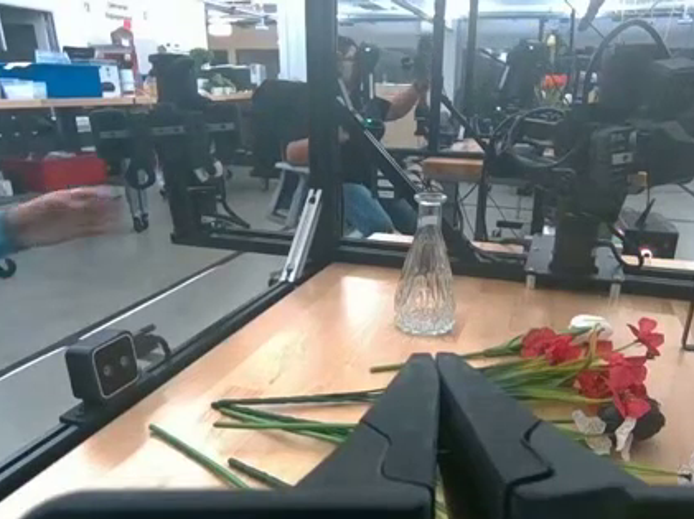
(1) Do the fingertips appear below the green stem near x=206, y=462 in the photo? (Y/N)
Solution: N.
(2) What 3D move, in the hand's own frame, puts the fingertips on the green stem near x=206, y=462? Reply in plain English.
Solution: In the end effector's own frame, reaching the green stem near x=206, y=462 takes a move of 136 millimetres left, 187 millimetres down and 211 millimetres forward.
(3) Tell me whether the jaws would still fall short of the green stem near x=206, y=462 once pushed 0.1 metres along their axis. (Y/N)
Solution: Y
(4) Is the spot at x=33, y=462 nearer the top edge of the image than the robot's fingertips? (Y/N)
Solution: N.
